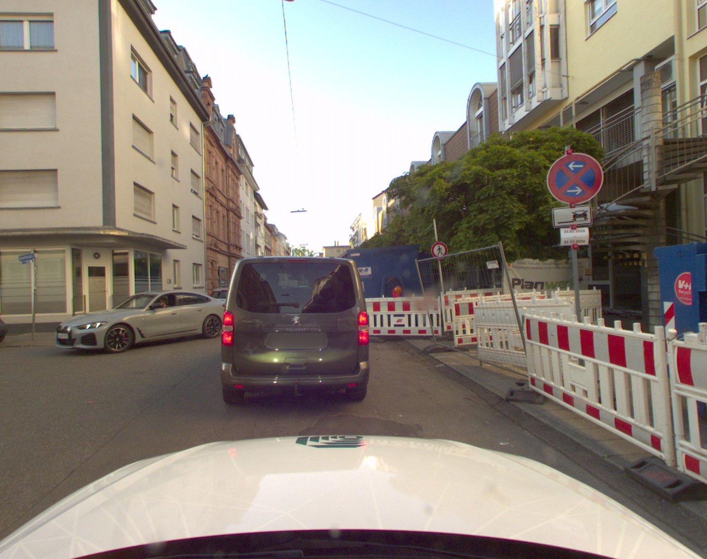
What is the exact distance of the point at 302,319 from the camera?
4.87 m

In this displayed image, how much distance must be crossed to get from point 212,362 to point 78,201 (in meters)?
10.00

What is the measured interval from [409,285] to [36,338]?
11899mm

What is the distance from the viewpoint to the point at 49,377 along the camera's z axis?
6.80 meters

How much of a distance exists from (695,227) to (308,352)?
11499 millimetres

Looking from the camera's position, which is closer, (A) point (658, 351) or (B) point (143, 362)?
(A) point (658, 351)

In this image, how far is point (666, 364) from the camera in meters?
3.10

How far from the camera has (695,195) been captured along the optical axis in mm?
11279

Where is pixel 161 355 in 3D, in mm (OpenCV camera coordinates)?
(-4195, 1633, 8632)

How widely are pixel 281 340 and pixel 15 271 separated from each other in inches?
555

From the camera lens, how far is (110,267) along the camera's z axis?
15.3 m

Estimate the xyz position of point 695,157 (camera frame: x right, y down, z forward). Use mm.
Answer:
(7036, -2502, 9100)

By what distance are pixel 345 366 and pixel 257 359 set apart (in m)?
1.06

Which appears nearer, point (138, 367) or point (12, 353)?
point (138, 367)

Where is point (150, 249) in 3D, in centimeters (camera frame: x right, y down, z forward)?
(-884, -127, 1714)

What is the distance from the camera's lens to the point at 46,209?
13572 millimetres

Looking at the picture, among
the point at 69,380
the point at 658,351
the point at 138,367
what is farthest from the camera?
the point at 138,367

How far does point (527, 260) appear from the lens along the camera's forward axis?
10.7 metres

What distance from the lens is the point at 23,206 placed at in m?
13.6

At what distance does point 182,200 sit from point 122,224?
298 inches

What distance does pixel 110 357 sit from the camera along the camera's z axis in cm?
860

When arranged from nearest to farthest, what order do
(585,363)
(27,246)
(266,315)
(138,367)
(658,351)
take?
(658,351) < (585,363) < (266,315) < (138,367) < (27,246)

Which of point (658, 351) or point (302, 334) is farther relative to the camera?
point (302, 334)
